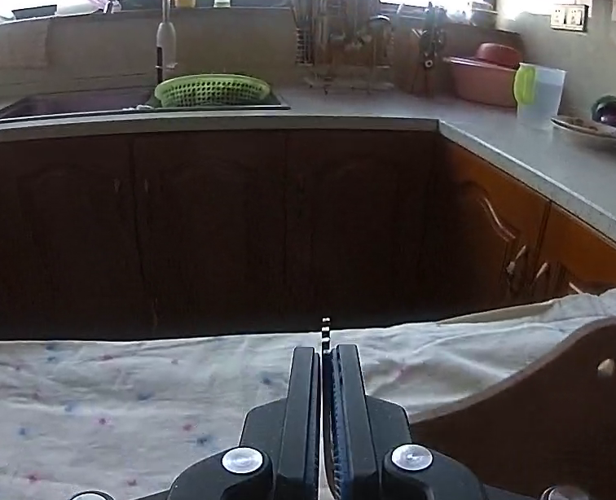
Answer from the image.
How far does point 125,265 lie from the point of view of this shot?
1.22 metres
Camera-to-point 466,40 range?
1.76 metres
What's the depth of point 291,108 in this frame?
1.24 metres
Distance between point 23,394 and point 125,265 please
0.90 metres
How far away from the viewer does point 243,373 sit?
0.40 metres
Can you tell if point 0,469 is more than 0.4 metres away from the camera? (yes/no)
no
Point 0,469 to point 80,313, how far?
1.05 metres
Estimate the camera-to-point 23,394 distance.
0.35 metres
